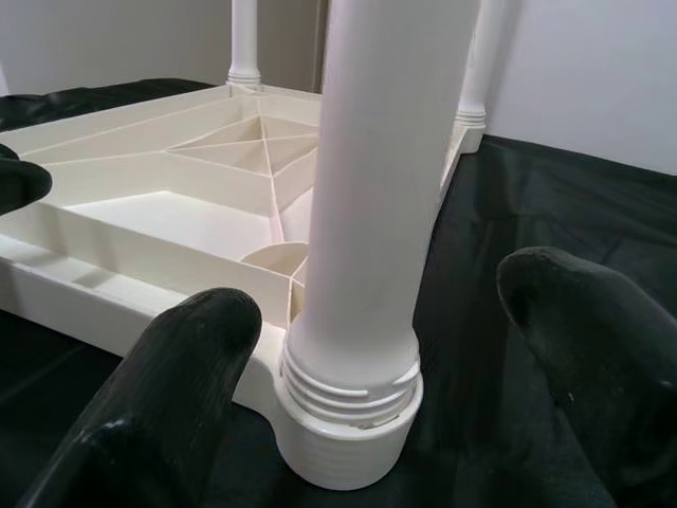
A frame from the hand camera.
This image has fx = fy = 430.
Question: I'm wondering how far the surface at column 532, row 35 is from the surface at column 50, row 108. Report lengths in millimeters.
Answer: 614 mm

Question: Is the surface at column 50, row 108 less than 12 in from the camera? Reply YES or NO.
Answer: NO

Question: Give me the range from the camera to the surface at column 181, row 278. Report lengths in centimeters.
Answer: 20 cm

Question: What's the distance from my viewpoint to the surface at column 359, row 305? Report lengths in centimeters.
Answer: 12 cm

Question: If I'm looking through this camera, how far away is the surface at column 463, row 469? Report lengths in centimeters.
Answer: 15 cm

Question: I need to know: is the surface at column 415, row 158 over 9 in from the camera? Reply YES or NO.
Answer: NO

